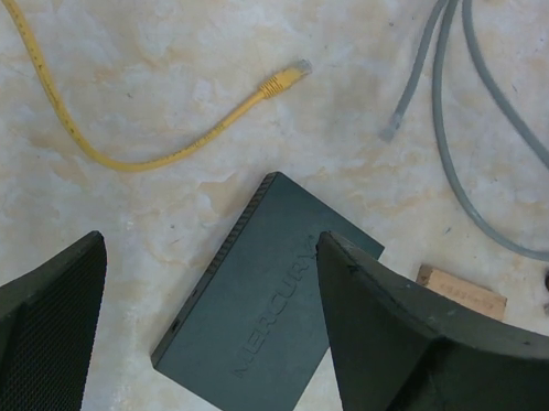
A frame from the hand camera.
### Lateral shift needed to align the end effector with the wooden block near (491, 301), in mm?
I'd say 224 mm right.

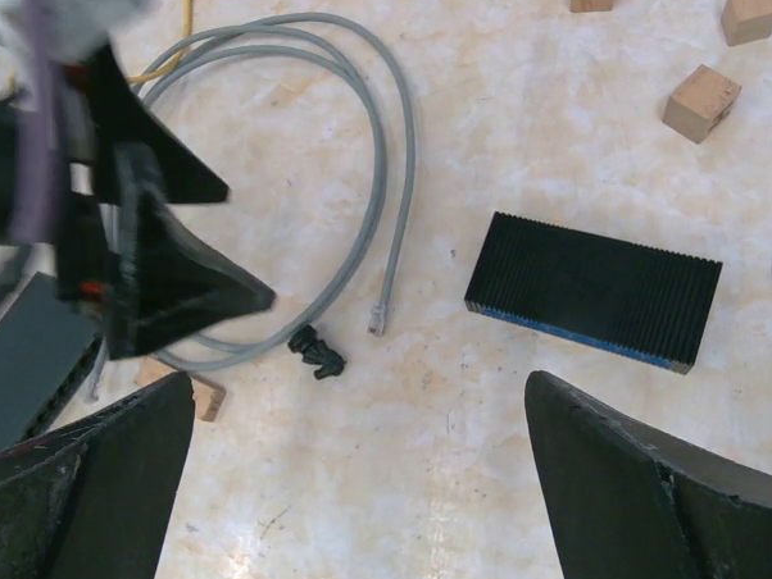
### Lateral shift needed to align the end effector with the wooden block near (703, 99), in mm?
I'd say 214 mm right.

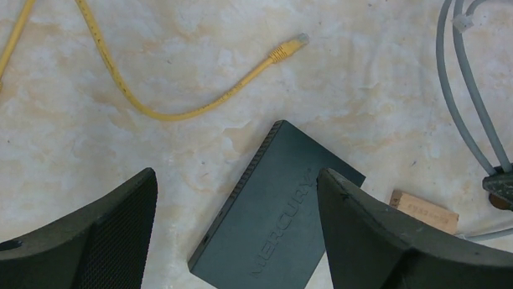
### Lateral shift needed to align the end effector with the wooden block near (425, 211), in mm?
I'd say 195 mm right.

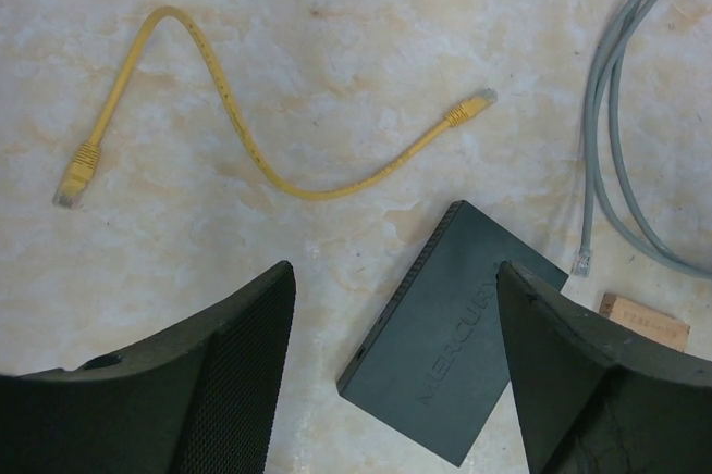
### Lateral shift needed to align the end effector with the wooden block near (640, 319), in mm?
I'd say 194 mm right.

